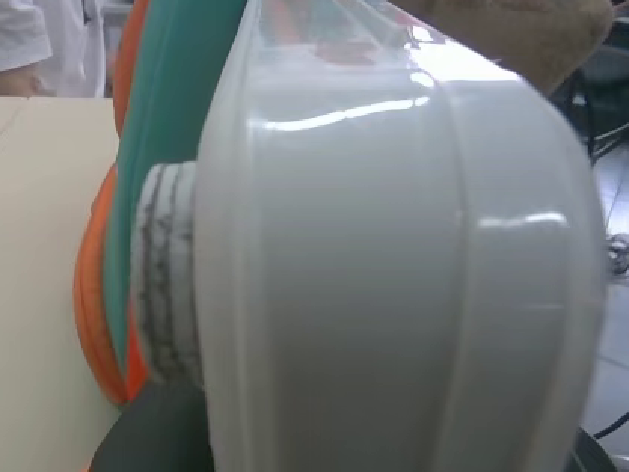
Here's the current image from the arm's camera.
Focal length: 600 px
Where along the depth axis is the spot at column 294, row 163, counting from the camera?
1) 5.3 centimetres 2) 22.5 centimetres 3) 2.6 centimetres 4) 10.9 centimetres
1
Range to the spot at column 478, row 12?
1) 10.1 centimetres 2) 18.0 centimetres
2
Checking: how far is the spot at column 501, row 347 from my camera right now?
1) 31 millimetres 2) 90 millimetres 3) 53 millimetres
3
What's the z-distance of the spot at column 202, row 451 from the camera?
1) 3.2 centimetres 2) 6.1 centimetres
2
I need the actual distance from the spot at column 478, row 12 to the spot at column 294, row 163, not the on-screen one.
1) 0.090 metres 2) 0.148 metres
2
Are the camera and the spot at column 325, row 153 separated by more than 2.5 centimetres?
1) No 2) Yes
2
